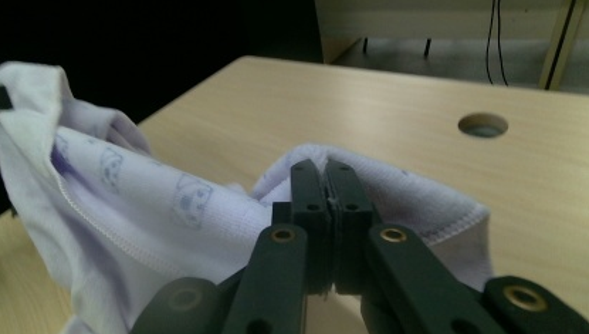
Depth comparison of the surface at (x=532, y=24) and the surface at (x=318, y=215): the farther is the surface at (x=532, y=24).
The picture puts the surface at (x=215, y=87) at a depth of 63.8 centimetres.
The range offset of the surface at (x=149, y=202) beyond the surface at (x=339, y=253) is 5.0 centimetres.
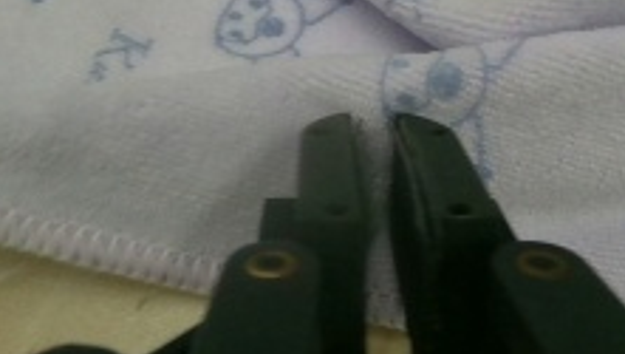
Depth comparison of the surface at (x=405, y=210) and the surface at (x=255, y=32): the farther is the surface at (x=255, y=32).
The picture puts the surface at (x=227, y=270) at a depth of 7.1 centimetres.
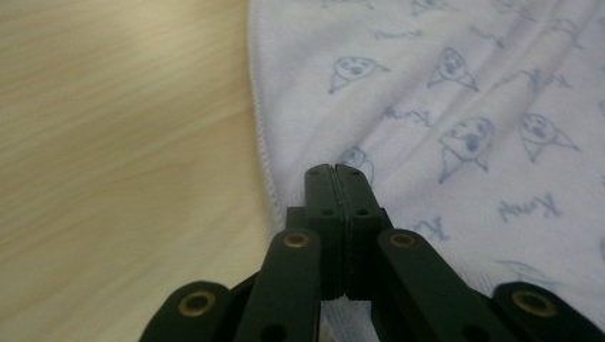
Depth comparison of the surface at (x=567, y=143) and the surface at (x=330, y=156): the farther is the surface at (x=567, y=143).
The picture puts the surface at (x=200, y=79) at a depth of 13.9 centimetres.
